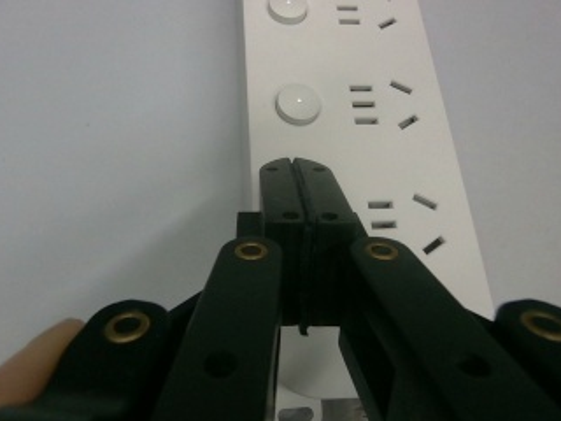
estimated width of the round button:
1.6 cm.
